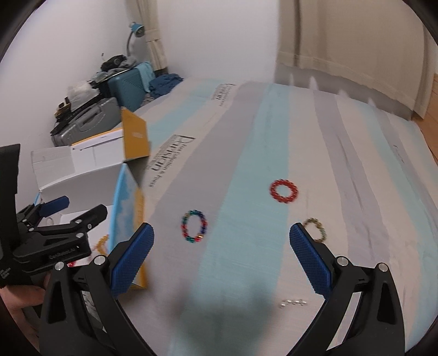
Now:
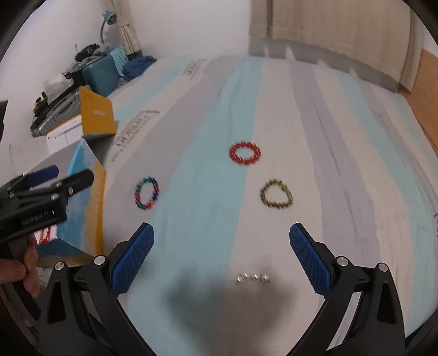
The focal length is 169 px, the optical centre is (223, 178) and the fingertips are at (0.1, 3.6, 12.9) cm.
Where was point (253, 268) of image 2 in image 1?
[295, 295]
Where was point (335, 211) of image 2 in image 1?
[357, 243]
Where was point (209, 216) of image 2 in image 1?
[258, 251]
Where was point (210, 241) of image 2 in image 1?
[258, 273]
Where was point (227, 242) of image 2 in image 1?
[273, 273]
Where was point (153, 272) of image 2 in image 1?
[203, 300]
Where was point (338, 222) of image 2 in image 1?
[360, 253]
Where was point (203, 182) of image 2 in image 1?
[249, 219]
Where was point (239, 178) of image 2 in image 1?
[281, 216]
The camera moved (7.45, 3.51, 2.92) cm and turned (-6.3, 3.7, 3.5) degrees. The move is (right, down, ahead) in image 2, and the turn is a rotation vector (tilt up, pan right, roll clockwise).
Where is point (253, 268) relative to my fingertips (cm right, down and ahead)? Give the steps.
Match in image 1: (295, 295)
Lens distortion: too large to triangulate
Depth ≈ 22.1 cm
Right of the camera ≈ 4.4 cm
Down from the camera ≈ 13.3 cm
From the fingertips = (right, down, depth) − fingertips = (4.4, 13.3, 22.1) − (0.1, 3.6, 12.9) = (4.3, 9.7, 9.2) cm
If I closed now, would that point be between the fingertips? no
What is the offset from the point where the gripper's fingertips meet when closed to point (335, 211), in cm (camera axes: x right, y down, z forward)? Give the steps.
Match in image 1: (357, 243)
Lens distortion: too large to triangulate
Depth ≈ 26.3 cm
Right of the camera ≈ 20.9 cm
Down from the camera ≈ 6.2 cm
From the fingertips = (right, down, depth) − fingertips = (20.9, 6.2, 26.3) − (0.1, 3.6, 12.9) = (20.8, 2.6, 13.4) cm
If I closed now, would that point be between the fingertips? no
